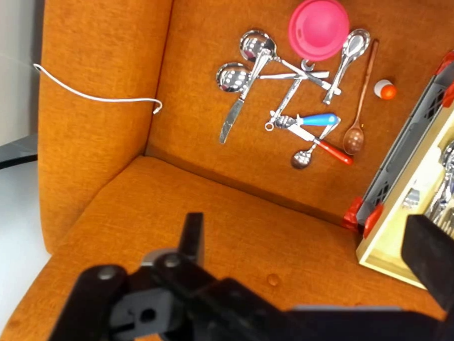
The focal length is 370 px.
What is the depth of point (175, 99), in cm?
85.5
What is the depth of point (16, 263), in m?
0.880
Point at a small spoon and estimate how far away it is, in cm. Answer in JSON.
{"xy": [354, 135], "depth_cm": 81.1}
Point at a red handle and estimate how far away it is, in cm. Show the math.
Pixel: (323, 144)
Edges: (316, 140), (352, 163)
Size in pixels = √((352 − 316)² + (163 − 140)²) = 43 px
Physical size ≈ 9.9 cm
Depth = focal length × physical size / size in pixels = 370 × 9.9 / 43 = 85.2 cm
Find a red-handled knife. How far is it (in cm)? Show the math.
Pixel: (296, 129)
Edges: (290, 125), (352, 163)
Size in pixels = √((352 − 290)² + (163 − 125)²) = 73 px
Physical size ≈ 16.6 cm
Depth = focal length × physical size / size in pixels = 370 × 16.6 / 73 = 84.1 cm
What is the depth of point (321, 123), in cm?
81.5
